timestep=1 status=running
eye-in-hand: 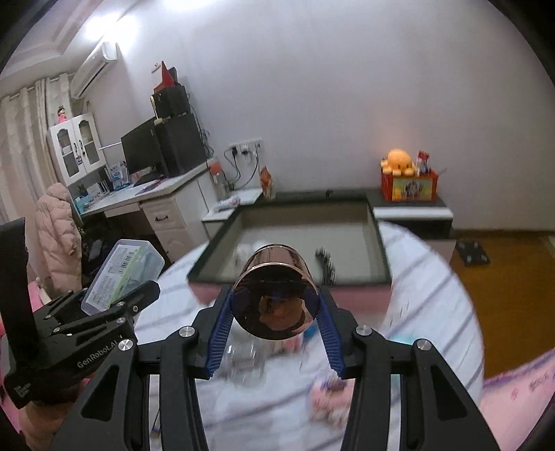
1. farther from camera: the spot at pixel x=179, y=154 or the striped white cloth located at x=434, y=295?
spot at pixel x=179, y=154
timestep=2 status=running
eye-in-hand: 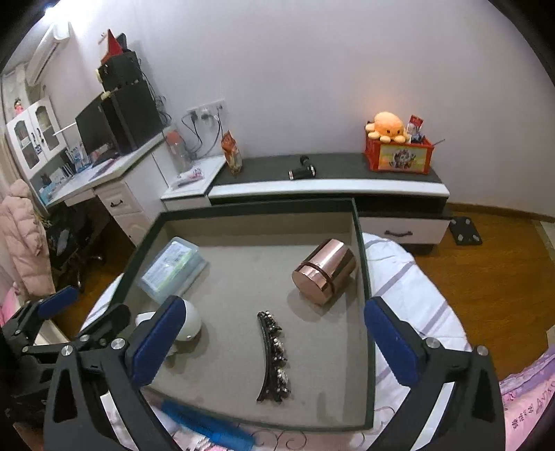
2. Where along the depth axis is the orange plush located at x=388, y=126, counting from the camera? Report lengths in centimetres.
75.3
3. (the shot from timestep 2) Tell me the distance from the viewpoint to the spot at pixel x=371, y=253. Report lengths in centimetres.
24.8
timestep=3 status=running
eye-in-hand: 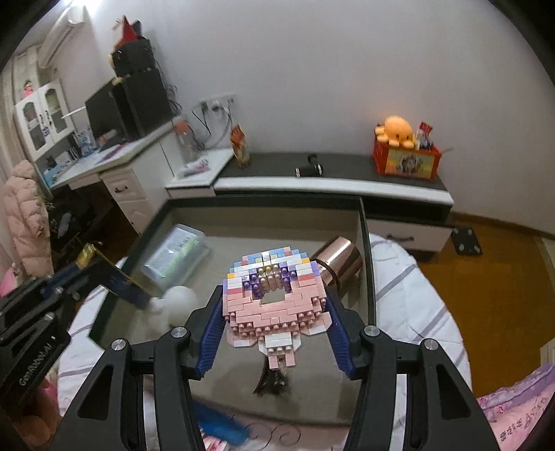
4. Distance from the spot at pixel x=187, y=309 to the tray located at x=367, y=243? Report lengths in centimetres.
18.8
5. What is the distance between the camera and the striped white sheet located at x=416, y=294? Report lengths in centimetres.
19.7
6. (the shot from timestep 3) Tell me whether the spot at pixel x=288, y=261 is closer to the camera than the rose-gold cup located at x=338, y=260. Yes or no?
Yes.
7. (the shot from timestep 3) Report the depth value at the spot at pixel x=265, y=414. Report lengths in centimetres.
14.2
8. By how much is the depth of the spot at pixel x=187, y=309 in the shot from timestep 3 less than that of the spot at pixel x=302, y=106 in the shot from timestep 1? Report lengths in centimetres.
91.0
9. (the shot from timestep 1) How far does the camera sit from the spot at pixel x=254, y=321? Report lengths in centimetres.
10.7
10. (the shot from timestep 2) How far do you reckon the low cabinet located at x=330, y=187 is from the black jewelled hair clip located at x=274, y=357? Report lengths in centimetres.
81.3
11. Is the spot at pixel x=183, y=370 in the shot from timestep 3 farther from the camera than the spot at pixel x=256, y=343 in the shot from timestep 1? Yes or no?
No.
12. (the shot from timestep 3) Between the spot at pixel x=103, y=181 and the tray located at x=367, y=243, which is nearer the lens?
tray located at x=367, y=243
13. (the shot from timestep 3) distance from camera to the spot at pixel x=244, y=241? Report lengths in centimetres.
29.1
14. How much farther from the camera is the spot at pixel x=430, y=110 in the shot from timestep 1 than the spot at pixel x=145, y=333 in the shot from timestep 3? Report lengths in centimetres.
64.7
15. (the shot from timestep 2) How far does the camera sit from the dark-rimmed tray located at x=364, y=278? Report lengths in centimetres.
17.7
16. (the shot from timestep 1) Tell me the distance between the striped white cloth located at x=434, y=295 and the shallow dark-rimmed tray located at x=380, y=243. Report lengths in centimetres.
11.3
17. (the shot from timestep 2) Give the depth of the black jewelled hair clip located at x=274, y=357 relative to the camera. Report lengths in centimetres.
17.5
